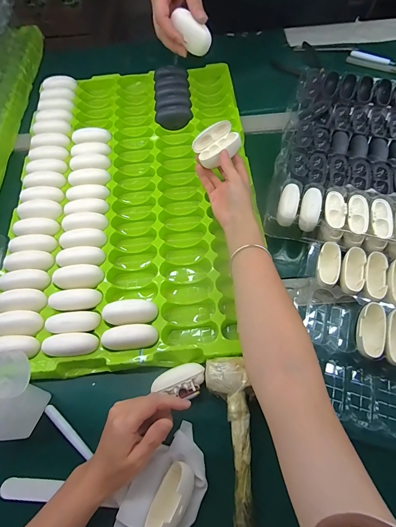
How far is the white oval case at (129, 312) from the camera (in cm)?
38.0
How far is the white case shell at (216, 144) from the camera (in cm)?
45.5
